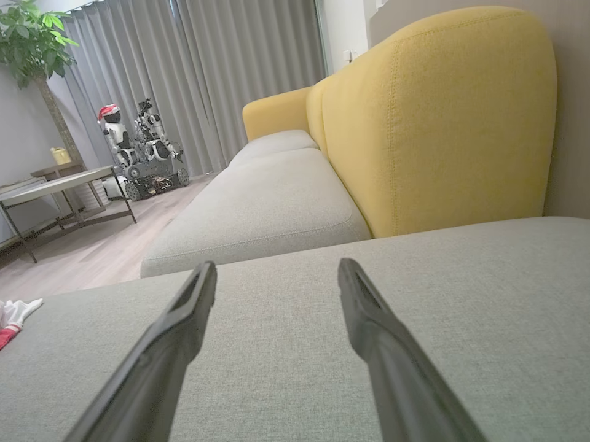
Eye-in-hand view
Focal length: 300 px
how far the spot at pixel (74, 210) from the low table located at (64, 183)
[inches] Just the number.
33.7
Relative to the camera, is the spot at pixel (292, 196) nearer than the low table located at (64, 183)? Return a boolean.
true
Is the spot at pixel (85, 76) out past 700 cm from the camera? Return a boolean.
false
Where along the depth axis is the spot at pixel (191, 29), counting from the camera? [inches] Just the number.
134.7
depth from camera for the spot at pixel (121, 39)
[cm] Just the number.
343.2
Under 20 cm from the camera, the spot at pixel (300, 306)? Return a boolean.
false
